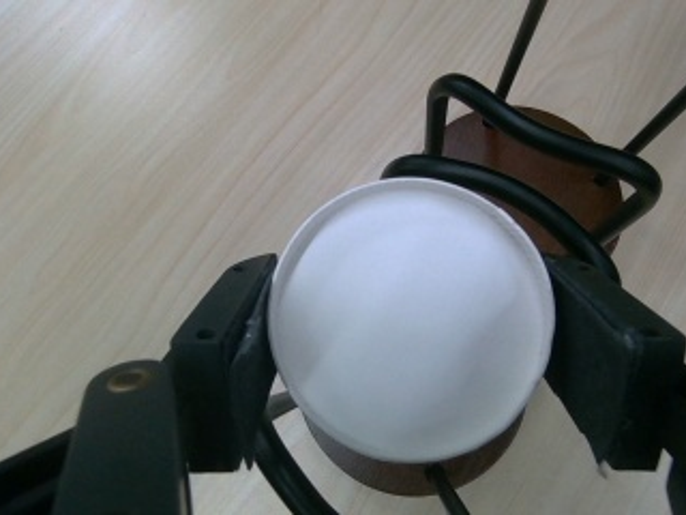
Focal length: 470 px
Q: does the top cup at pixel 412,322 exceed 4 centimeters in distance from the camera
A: yep
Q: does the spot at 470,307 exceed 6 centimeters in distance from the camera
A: yep
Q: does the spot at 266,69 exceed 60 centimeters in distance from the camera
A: nope
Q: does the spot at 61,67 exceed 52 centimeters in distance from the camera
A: nope
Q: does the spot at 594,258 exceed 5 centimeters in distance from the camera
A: yep
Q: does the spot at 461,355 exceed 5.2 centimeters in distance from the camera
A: yep
